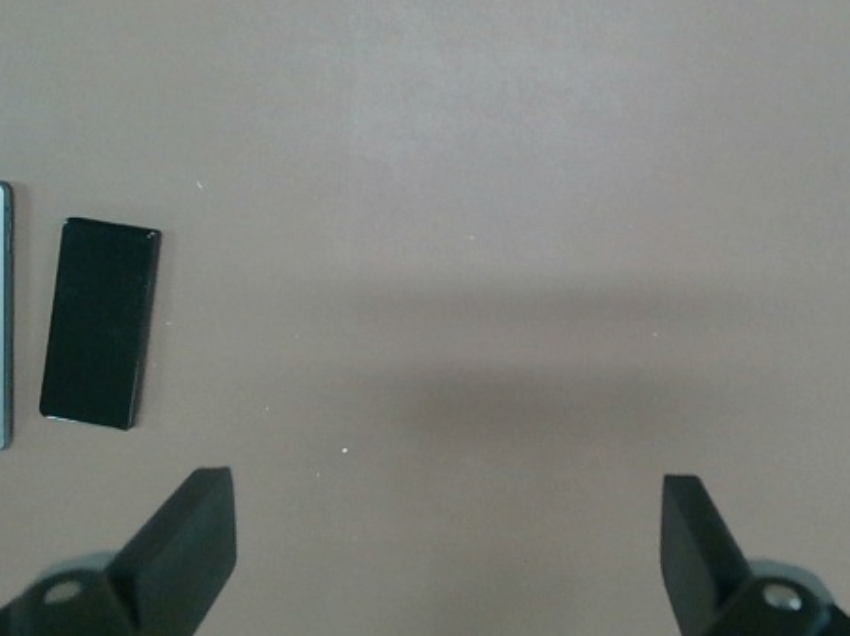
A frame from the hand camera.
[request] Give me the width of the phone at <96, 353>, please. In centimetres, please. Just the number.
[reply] 7.5
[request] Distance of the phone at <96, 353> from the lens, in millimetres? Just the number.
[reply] 551
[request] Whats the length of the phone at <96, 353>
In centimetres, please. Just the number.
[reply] 15.4
